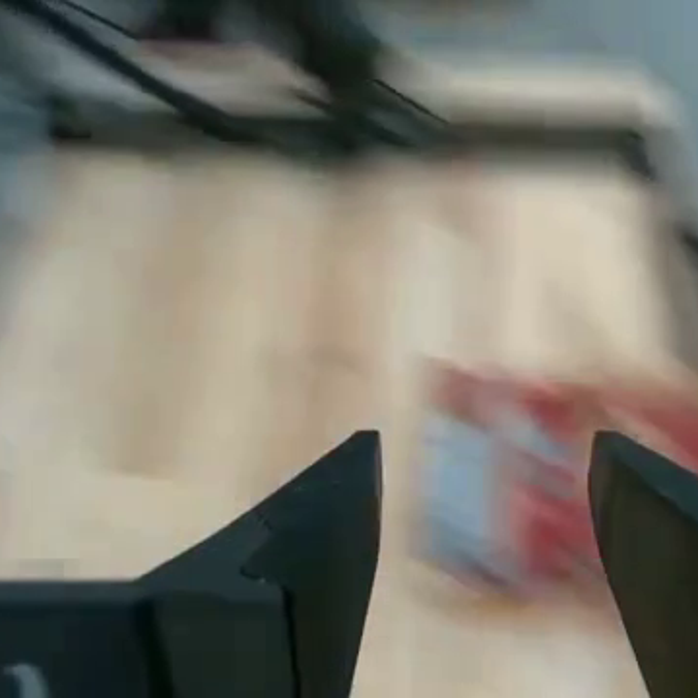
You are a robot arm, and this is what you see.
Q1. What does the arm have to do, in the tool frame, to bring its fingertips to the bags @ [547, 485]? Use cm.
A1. right 9, down 22, forward 33

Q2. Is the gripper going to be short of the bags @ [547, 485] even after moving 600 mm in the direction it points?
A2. No

